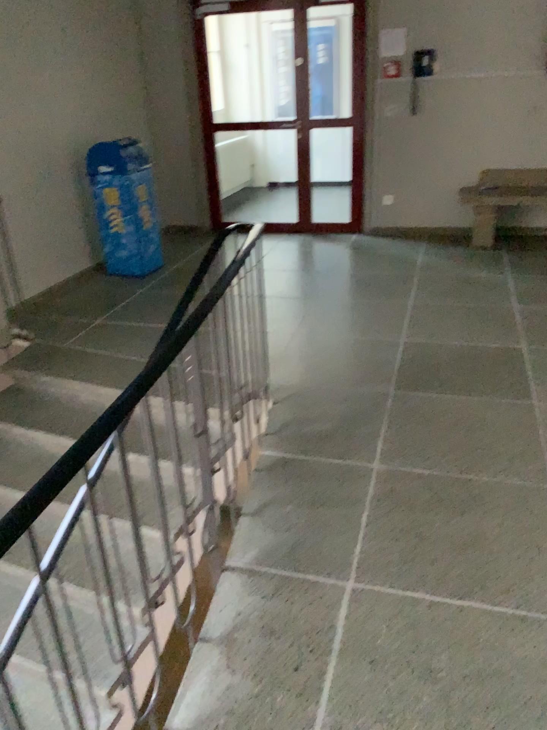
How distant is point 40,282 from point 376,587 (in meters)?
3.75

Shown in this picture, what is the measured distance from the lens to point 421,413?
9.61 ft

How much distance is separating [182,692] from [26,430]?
2.23 m

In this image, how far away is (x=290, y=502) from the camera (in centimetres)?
240

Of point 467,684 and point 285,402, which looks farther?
point 285,402

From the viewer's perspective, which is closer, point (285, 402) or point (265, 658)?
point (265, 658)

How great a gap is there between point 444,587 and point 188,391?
4.52ft

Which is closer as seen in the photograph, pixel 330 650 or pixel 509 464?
pixel 330 650

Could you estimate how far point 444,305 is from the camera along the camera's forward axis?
4.22 meters

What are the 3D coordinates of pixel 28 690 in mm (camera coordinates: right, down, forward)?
(-1060, 1447, 2633)

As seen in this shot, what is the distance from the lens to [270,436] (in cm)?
285

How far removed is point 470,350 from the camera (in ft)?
11.6

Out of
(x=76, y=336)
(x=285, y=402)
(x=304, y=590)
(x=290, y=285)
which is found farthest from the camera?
(x=290, y=285)

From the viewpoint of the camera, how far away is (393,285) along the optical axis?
4.69 metres

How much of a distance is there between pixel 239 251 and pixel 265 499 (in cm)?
116

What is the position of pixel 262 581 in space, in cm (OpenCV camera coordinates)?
(-3, 75, 201)

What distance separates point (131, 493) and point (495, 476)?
165cm

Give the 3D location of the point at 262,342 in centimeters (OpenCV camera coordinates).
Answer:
(-6, -8, 334)

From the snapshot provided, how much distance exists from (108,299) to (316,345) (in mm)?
1850

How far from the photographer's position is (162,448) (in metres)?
2.92

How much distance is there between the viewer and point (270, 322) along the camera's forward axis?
4113 mm

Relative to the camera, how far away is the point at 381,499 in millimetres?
2377

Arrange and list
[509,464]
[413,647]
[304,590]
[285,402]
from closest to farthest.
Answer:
[413,647]
[304,590]
[509,464]
[285,402]
